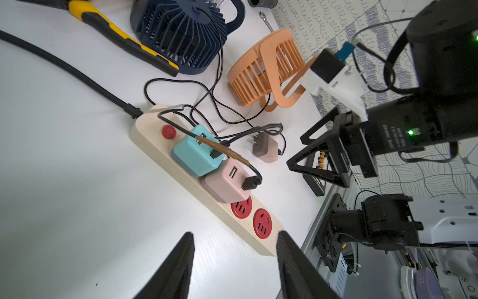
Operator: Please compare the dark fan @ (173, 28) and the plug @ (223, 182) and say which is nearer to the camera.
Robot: The plug.
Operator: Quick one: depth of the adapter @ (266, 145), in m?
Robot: 0.309 metres.
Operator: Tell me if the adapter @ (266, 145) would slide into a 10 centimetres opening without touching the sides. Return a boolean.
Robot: True
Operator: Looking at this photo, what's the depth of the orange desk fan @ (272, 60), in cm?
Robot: 25.4 centimetres.
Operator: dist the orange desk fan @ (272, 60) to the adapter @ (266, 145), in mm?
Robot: 133 millimetres.
